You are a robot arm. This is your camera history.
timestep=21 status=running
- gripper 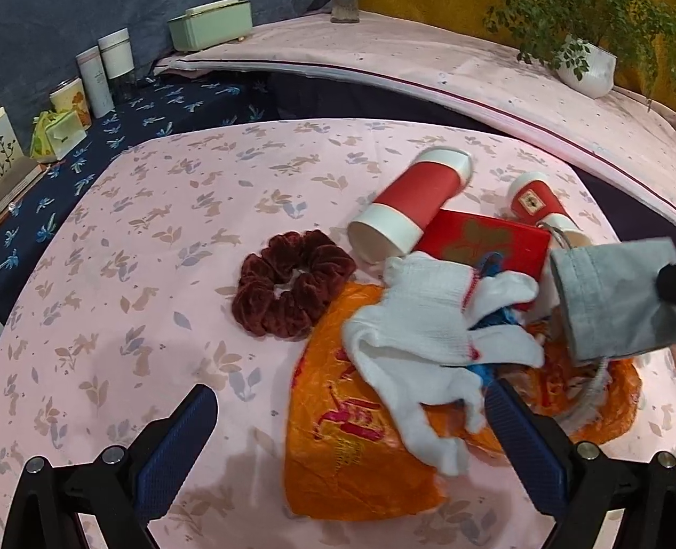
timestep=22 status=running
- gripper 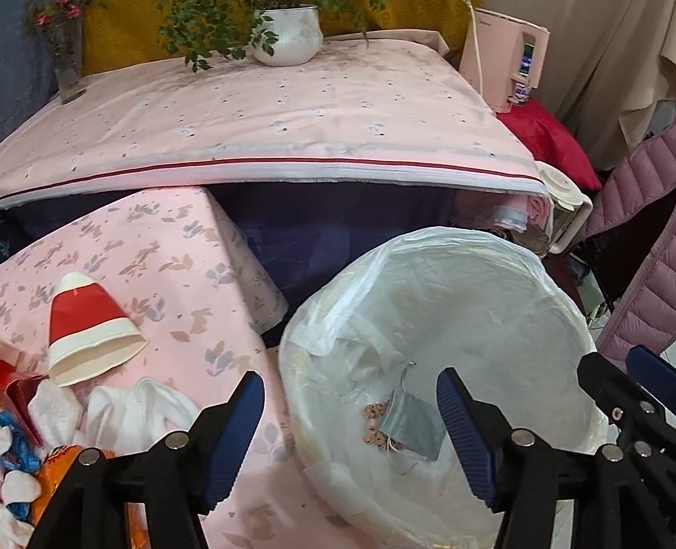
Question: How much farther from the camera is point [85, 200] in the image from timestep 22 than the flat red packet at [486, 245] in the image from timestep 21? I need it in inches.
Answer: 6.8 in

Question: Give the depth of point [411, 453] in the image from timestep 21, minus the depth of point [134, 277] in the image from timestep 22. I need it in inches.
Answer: -5.6 in

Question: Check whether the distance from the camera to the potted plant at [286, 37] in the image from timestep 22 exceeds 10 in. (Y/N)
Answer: Y

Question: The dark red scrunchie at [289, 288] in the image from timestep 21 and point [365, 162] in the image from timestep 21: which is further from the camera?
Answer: point [365, 162] in the image from timestep 21

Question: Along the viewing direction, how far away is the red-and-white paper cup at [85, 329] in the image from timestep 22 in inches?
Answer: ~7.4 in

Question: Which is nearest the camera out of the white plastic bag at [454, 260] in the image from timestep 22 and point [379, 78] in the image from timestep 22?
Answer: the white plastic bag at [454, 260] in the image from timestep 22

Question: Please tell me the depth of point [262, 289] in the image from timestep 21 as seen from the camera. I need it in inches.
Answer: ~7.8 in

